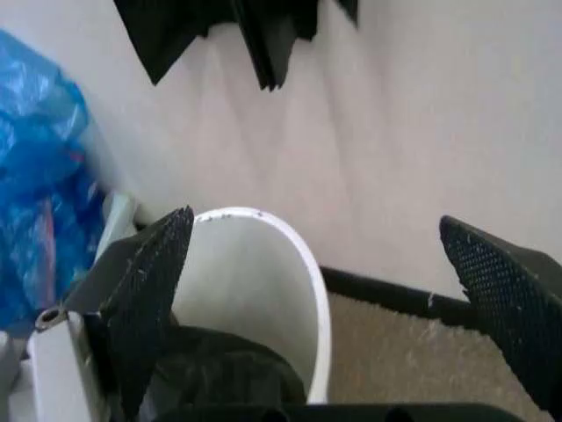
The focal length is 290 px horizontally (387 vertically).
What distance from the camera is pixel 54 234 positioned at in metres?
0.574

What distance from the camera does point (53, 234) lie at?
1.866ft

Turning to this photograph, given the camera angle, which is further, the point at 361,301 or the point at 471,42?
the point at 361,301

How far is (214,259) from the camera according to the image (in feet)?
1.287

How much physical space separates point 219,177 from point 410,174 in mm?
323

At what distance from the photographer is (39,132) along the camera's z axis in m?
0.526

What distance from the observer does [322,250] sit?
20.80 inches

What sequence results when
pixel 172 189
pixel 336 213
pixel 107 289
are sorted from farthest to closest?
pixel 172 189
pixel 336 213
pixel 107 289

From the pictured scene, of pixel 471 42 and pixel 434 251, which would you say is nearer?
pixel 471 42

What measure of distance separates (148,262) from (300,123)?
0.328m

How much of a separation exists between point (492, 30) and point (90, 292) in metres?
0.321

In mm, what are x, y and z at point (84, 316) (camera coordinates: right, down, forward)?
(-45, 18, 66)

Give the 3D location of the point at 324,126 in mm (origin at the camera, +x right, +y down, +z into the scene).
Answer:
(62, -86, 377)

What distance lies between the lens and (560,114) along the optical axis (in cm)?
26.1

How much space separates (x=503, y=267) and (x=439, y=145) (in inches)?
10.79

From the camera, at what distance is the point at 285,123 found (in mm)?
399

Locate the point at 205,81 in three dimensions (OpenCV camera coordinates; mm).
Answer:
(-104, -143, 413)

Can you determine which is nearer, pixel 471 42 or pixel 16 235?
pixel 471 42

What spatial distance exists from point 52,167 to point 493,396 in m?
0.841

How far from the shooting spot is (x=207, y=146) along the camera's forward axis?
0.492m

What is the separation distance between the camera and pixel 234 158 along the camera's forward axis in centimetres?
48.3

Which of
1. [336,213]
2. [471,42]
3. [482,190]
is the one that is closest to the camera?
[471,42]

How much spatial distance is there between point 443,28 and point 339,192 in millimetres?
209
